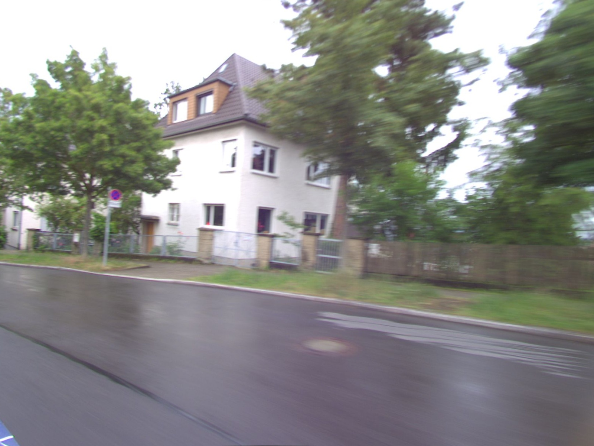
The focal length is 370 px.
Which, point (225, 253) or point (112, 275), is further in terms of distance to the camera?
point (225, 253)

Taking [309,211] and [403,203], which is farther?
[309,211]

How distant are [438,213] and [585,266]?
3.76m

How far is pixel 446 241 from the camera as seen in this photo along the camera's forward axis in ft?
41.0

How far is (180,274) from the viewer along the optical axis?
12.9 m

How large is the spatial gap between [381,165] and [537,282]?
5.03 m

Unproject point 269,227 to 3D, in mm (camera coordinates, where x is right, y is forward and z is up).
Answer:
(-1472, 19277, -238)

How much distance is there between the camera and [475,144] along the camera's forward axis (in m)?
11.5

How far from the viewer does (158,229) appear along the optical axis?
71.0 feet

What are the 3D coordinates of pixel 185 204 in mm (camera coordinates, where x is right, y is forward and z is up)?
(-6191, 19980, 983)

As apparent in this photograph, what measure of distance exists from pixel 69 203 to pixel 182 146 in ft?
27.2

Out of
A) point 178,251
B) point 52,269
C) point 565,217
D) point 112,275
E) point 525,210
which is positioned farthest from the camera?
point 178,251

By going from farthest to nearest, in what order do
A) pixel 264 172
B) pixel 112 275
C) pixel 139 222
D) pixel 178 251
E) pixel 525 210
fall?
1. pixel 139 222
2. pixel 264 172
3. pixel 178 251
4. pixel 112 275
5. pixel 525 210

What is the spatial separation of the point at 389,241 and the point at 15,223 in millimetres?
26986

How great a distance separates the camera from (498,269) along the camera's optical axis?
1015 cm

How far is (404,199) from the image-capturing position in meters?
11.7

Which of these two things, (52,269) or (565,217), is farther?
(52,269)

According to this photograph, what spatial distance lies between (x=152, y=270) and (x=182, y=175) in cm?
751

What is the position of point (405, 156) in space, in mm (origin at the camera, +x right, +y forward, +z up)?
(2742, 9632, 1643)

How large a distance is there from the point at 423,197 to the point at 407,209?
603 mm

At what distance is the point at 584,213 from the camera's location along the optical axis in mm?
9157

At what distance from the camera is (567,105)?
5503 millimetres

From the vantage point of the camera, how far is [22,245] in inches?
935
